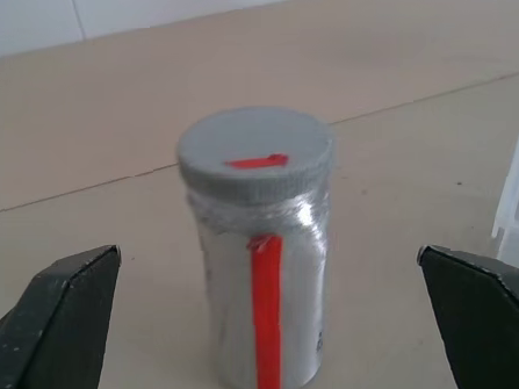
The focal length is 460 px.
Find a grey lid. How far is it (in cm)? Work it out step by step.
Pixel: (249, 134)
Endpoints: (178, 155), (332, 155)
Size in pixels = 332 - 178 = 154 px
Actual size ≈ 5.0 cm
Distance = focal length · actual size / size in pixels = 460 · 5.0 / 154 = 14.9 cm
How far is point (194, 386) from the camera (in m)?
0.205
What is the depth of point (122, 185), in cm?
33.9
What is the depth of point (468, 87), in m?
0.417
